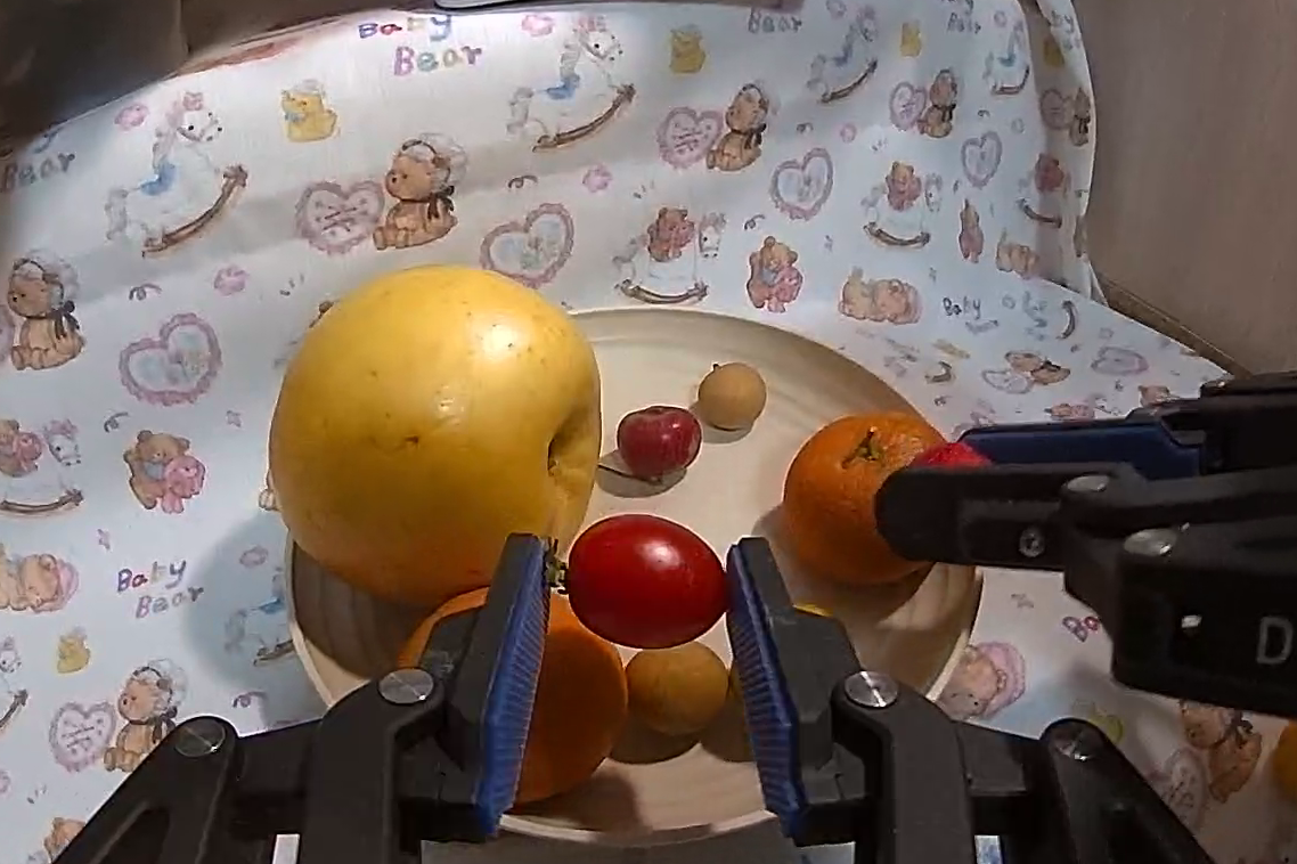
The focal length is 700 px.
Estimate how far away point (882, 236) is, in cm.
32.7
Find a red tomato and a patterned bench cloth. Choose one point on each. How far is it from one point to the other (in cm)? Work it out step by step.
Red tomato: pixel (647, 581), depth ≈ 11.0 cm
Patterned bench cloth: pixel (62, 296), depth ≈ 16.4 cm
Offset in the image plane ≈ 18.8 cm
Depth offset = 16.4 - 11.0 = 5.4 cm
Total distance = √(offset in the image plane² + depth offset²) = √(18.8² + 5.4²) = 19.6 cm
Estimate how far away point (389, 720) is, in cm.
7.0
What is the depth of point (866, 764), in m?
0.07
